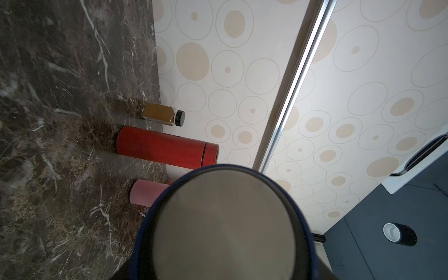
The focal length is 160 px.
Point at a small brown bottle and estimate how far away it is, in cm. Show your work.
Pixel: (165, 115)
Edges: (142, 109), (184, 119)
Span in pixels = √((184 − 142)² + (119 − 109)²) = 43 px
True span ≈ 11.2 cm
Depth = focal length × true span / span in pixels = 160 × 11.2 / 43 = 41.7 cm
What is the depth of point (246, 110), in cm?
56.7
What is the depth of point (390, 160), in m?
0.603
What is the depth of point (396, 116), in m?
0.510
